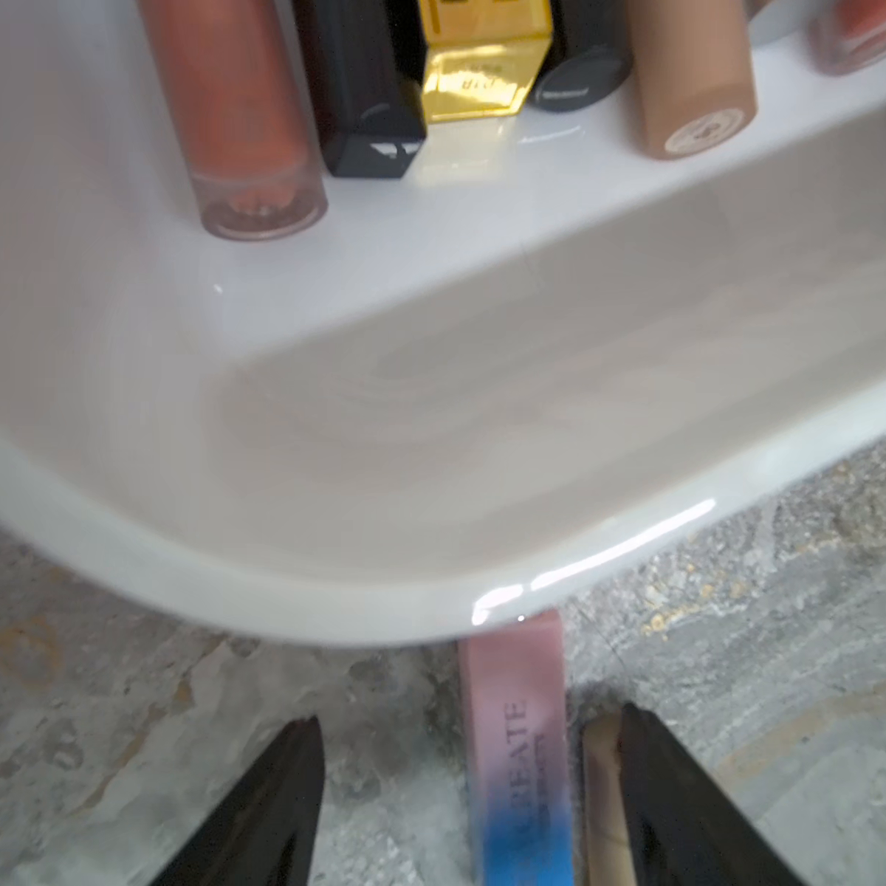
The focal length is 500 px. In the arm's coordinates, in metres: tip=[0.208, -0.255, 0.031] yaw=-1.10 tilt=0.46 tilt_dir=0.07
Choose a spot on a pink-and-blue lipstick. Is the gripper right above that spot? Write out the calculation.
Pink-and-blue lipstick: at (513, 737)
Going straight down, the gripper lands at: (469, 730)
Offset right in the image ≈ 0.009 m
Offset up in the image ≈ -0.002 m
Image right, in the arm's axes = (cos(yaw), sin(yaw)) = (cos(-1.10), sin(-1.10)) = (0.454, -0.891)
Image up, in the arm's axes = (-sin(yaw), cos(yaw)) = (0.891, 0.454)
Move = offset right × image right + offset up × image up = 0.009 × (0.454, -0.891) + (-0.002) × (0.891, 0.454) = (0.002, -0.009) m
Goal = tip + move = (0.208, -0.255) + (0.002, -0.009) = (0.210, -0.264) m
Length of the move = √(0.002² + (-0.009)²) = 0.009 m
Lined up (within 0.02 m)? 0.009 < 0.02, so yes
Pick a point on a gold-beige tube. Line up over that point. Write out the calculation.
Gold-beige tube: at (599, 774)
Going straight down, the gripper lands at: (469, 730)
Offset right in the image ≈ 0.031 m
Offset up in the image ≈ -0.018 m
Image right, in the arm's axes = (cos(yaw), sin(yaw)) = (cos(-1.10), sin(-1.10)) = (0.454, -0.891)
Image up, in the arm's axes = (-sin(yaw), cos(yaw)) = (0.891, 0.454)
Move = offset right × image right + offset up × image up = 0.031 × (0.454, -0.891) + (-0.018) × (0.891, 0.454) = (-0.002, -0.036) m
Goal = tip + move = (0.208, -0.255) + (-0.002, -0.036) = (0.206, -0.291) m
Length of the move = √((-0.002)² + (-0.036)²) = 0.036 m
Already lined up (within 0.02 m)? 0.036 ≥ 0.02, so no
